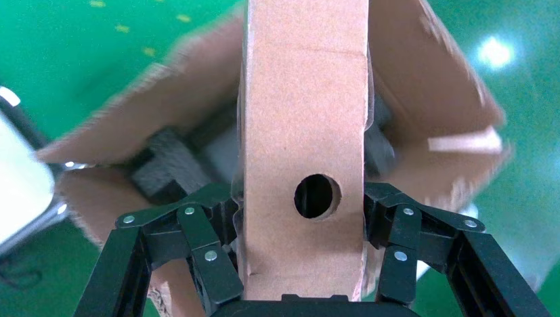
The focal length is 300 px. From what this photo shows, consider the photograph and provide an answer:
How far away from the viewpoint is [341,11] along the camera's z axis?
120 millimetres

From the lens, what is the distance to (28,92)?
428 mm

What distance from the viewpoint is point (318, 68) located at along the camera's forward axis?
119 millimetres

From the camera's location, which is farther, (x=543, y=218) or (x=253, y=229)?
(x=543, y=218)

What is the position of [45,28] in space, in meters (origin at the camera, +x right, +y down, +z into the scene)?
(-0.343, -0.190, 0.432)

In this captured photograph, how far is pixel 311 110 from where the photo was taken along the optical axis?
0.119 meters

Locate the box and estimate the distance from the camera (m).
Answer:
(306, 131), 0.118 m

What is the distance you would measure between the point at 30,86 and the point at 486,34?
30.66 inches

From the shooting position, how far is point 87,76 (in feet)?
1.451

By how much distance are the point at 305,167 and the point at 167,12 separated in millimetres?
454

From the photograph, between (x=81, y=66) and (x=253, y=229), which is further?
(x=81, y=66)

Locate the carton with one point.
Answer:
(435, 84)

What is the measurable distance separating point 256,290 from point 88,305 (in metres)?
0.061

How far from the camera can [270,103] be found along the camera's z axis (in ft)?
0.379

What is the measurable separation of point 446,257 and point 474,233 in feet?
0.046

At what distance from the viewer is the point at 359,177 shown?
0.123 m

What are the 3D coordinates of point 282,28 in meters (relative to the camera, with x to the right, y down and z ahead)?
(0.001, -0.051, 0.117)

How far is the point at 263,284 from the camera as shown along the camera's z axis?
0.382ft
